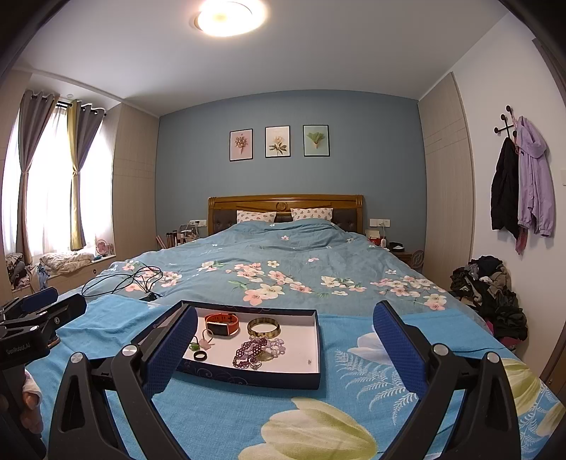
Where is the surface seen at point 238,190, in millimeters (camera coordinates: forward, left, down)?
(2517, 544, -655)

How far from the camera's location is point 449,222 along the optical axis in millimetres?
1742

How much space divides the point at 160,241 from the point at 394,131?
134.55 inches

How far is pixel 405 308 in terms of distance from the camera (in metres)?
0.604

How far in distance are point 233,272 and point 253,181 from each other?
1848 millimetres

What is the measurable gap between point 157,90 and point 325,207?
2476 millimetres

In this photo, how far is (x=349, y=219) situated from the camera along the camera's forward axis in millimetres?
2278

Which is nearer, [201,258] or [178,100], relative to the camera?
[201,258]

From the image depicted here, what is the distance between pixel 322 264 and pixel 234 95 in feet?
8.093

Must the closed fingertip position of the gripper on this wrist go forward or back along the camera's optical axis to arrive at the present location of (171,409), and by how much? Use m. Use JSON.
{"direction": "forward", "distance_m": 0.054}

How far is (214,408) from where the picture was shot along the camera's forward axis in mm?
200

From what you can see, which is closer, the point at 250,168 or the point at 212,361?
the point at 212,361

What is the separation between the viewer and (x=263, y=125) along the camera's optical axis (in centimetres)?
234.3

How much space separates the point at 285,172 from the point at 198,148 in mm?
1221

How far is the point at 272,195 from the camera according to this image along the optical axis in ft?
7.940

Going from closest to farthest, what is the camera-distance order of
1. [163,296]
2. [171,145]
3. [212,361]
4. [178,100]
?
[212,361], [163,296], [178,100], [171,145]

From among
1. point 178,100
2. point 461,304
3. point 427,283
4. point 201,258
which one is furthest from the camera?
point 178,100

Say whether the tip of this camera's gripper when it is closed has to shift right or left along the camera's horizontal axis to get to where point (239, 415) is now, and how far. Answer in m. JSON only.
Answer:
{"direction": "left", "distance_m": 0.054}

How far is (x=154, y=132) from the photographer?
7.963 feet

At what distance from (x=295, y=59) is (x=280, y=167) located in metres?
1.268

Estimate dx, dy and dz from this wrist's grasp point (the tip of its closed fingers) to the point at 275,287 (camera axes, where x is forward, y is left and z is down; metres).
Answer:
(0.627, 0.034, 0.114)

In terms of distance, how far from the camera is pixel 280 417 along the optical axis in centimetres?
19.5

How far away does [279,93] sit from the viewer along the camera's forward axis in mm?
2243

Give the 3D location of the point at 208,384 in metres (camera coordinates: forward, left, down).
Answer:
(0.241, 0.105, 0.192)

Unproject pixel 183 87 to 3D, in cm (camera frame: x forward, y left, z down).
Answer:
(185.9, 119.0, -185.4)

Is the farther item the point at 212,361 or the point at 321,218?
the point at 321,218

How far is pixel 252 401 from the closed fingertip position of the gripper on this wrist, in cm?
18.9
